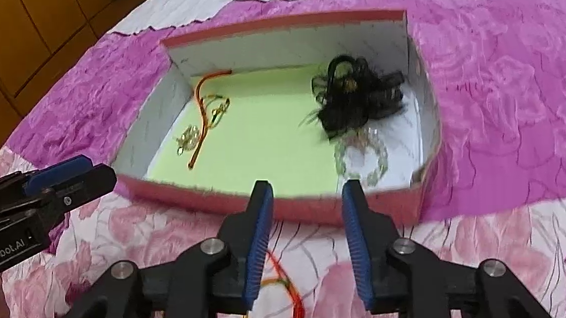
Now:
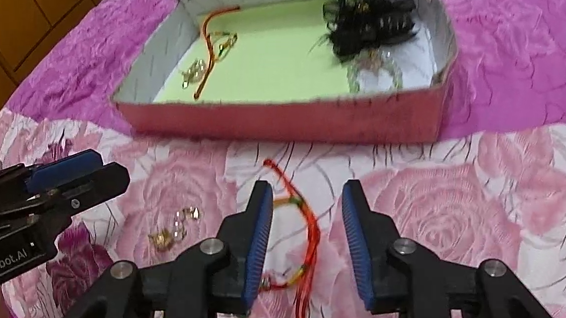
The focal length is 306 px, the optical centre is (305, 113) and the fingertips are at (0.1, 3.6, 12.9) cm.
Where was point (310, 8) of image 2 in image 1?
[301, 75]
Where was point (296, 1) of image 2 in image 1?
[287, 67]
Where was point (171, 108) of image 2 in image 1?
[166, 188]
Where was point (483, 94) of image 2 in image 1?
[466, 175]
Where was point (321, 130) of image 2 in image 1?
[307, 215]
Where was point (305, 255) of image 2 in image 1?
out of view
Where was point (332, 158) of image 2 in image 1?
[317, 240]
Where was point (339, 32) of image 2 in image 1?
[327, 110]
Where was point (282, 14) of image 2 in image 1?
[274, 80]
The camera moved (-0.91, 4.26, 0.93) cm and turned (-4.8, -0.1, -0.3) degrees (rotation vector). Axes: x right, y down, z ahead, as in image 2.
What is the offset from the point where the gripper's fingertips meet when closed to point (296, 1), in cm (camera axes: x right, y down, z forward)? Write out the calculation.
In image 1: (287, 67)
Lens distortion: too large to triangulate
Depth ~ 30.5 cm
Right of the camera ~ -0.9 cm
Down from the camera ~ -11.7 cm
Offset = (right, down, depth) - fingertips = (-0.9, -11.7, 30.5) - (0.1, 3.6, 12.9) = (-1.0, -15.3, 17.6) cm
Would closing now pinch that exact spot? no
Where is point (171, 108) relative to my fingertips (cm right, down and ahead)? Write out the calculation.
In image 1: (166, 188)
Lens distortion: too large to triangulate
Depth ~ 20.9 cm
Right of the camera ~ -9.8 cm
Down from the camera ~ -0.4 cm
Offset = (right, down, depth) - fingertips = (-9.8, -0.4, 20.9) - (0.1, 3.6, 12.9) = (-9.9, -4.0, 8.0) cm
Would closing now pinch that exact spot? no
